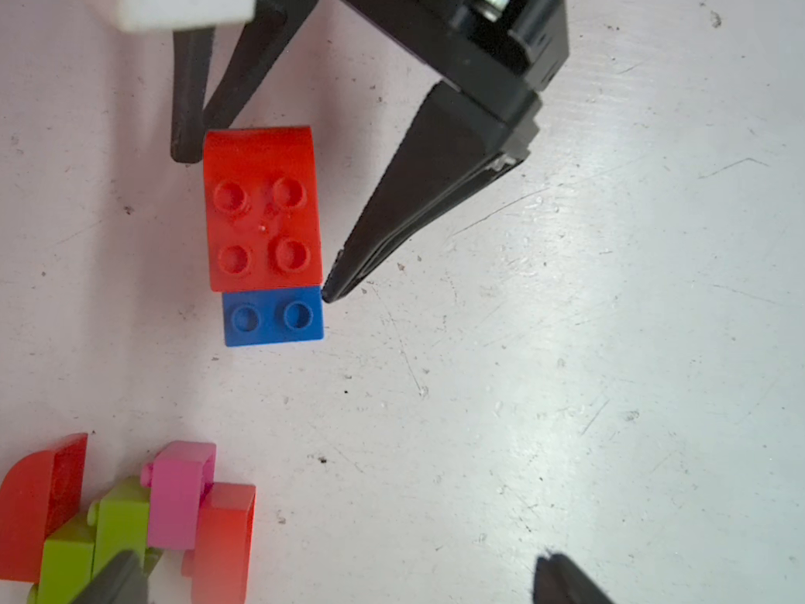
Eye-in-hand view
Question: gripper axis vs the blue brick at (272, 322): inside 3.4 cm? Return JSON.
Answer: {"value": true}

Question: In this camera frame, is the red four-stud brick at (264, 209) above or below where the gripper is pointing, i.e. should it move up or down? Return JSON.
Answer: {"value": "up"}

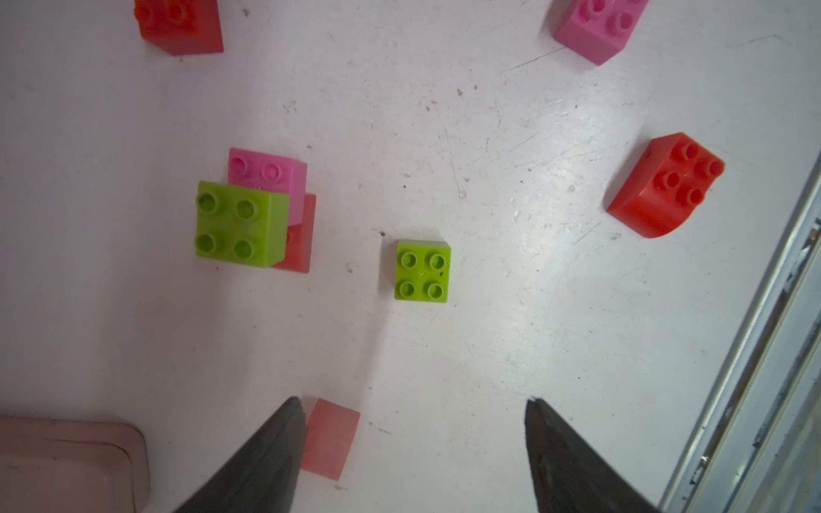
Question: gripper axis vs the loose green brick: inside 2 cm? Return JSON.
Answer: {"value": true}

